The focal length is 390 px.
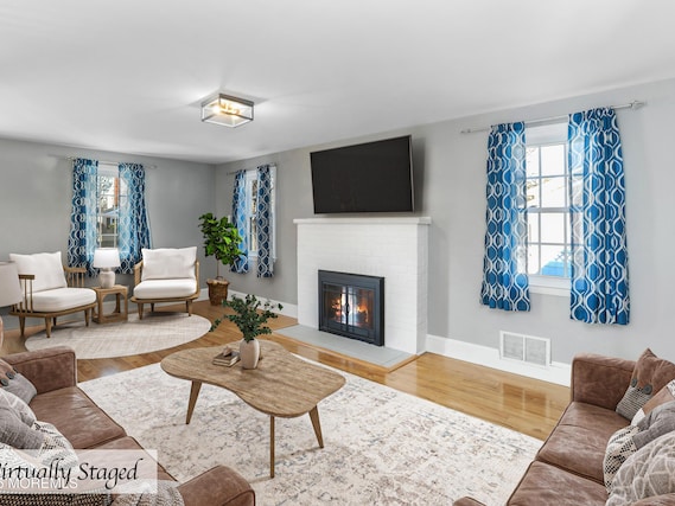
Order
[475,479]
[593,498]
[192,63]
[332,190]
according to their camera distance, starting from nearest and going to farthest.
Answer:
[593,498] < [475,479] < [192,63] < [332,190]

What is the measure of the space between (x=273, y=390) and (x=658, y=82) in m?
3.53

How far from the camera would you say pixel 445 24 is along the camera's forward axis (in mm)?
2163

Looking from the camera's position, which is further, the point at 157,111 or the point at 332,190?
the point at 332,190

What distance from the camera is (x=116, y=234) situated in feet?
20.1

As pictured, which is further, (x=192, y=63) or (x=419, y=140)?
(x=419, y=140)

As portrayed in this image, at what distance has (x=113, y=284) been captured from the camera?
18.2 feet

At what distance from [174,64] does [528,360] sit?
3782mm

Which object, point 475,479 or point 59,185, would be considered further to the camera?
point 59,185

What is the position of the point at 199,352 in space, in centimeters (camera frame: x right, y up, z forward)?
(-98, -71, 280)

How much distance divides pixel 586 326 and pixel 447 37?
258 cm

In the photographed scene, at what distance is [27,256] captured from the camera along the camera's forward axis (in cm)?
491

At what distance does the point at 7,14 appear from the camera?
2.08 metres

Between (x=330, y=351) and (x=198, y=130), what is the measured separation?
2966mm

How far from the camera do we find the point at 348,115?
13.0 feet

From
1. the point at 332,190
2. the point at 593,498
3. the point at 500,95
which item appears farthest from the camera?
the point at 332,190

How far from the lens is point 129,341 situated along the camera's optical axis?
14.9 ft

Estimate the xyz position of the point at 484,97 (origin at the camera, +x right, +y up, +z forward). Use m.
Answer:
(1.27, 1.34, 3.38)

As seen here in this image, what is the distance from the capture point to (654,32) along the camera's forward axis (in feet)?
7.30

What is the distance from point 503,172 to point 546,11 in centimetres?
173

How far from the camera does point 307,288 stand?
527 cm

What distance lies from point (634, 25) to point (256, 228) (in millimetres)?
5275

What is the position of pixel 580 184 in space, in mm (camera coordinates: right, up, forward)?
(2060, 582, 3298)
